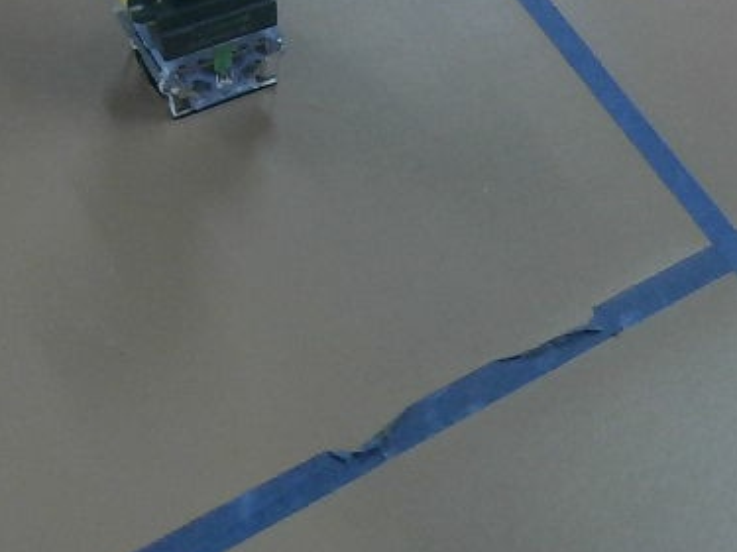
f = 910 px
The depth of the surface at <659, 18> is 30.4 cm.
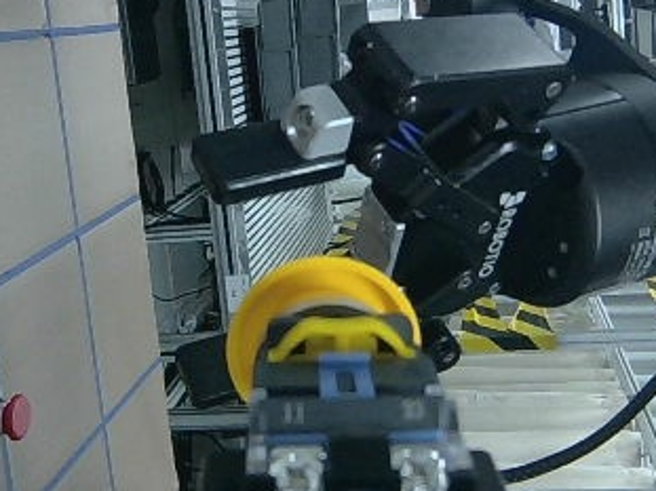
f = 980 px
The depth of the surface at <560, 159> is 30.1 cm.
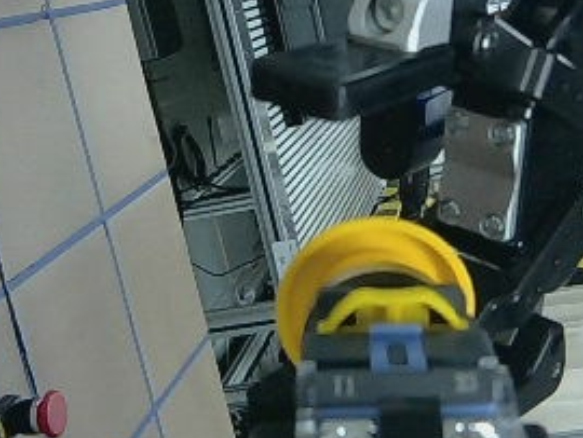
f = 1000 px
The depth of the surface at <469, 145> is 23.3 cm.
